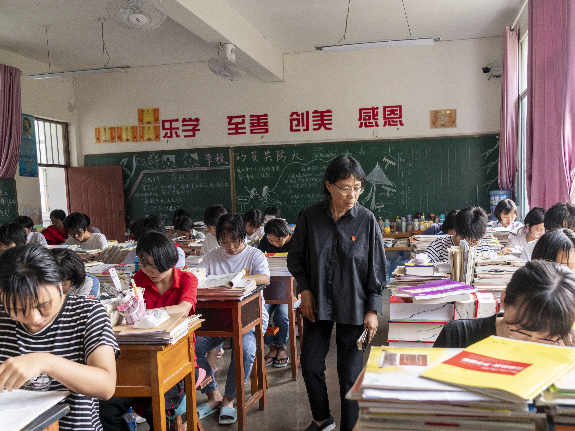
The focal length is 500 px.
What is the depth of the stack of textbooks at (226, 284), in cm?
257.8
